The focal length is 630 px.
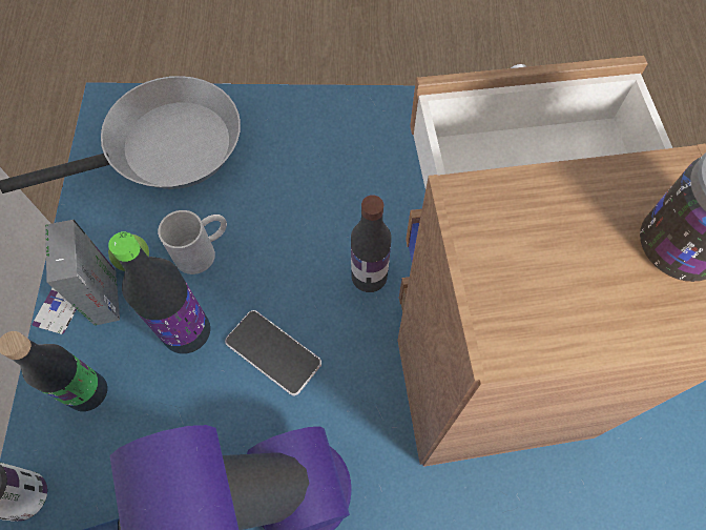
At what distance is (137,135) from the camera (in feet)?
3.820

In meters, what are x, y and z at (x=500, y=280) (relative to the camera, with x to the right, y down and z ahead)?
(0.126, 0.013, 0.527)

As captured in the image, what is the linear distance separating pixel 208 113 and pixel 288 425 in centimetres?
60.3

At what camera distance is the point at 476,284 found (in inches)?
20.67

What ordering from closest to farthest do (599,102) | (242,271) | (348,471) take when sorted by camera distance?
(599,102) < (348,471) < (242,271)

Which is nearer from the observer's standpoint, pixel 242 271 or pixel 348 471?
pixel 348 471

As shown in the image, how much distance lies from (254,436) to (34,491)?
295 mm

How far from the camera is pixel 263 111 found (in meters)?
1.192

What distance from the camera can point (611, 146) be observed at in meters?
0.694

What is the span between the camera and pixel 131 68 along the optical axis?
2332 millimetres

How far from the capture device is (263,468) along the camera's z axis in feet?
2.335

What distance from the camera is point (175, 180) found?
1.123 meters

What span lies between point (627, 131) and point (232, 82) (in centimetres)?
185.6

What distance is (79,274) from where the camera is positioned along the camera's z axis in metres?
0.871

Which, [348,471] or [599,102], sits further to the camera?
[348,471]

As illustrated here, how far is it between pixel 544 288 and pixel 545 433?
35.4 centimetres

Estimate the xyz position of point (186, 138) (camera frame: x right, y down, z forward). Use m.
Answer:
(-0.303, -0.231, 1.161)

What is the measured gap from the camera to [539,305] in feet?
1.694

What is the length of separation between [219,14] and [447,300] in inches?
87.46

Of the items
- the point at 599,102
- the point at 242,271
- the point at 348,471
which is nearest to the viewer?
the point at 599,102

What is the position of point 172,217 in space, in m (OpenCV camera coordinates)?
(-0.281, -0.075, 0.996)

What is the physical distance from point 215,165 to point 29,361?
483mm
